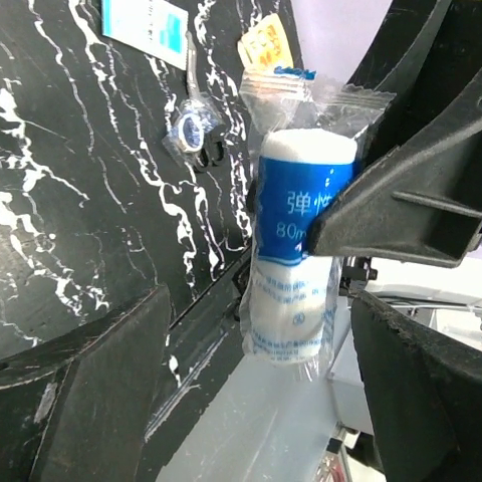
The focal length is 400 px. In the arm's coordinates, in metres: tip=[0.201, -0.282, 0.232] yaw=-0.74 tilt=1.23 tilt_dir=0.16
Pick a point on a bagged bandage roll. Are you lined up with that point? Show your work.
Bagged bandage roll: at (306, 160)
Spot straight below the gripper: (258, 293)
Error right in the image ≈ -0.025 m, after correcting for the viewing angle (in raw pixels, the point is right of the landing spot)
Error up in the image ≈ 0.044 m
Image right, in the arm's axes = (cos(yaw), sin(yaw)) = (cos(-0.74), sin(-0.74)) = (0.738, -0.674)
Image up, in the arm's axes = (-sin(yaw), cos(yaw)) = (0.674, 0.738)
Move = error right · image right + error up · image up = -0.025 · (0.738, -0.674) + 0.044 · (0.674, 0.738) = (0.011, 0.049) m
Target = tip + move = (0.201, -0.282) + (0.011, 0.049) = (0.212, -0.233) m
Length of the move = √(0.011² + 0.049²) = 0.050 m
Lined up (within 0.02 m)? 0.050 ≥ 0.02, so no
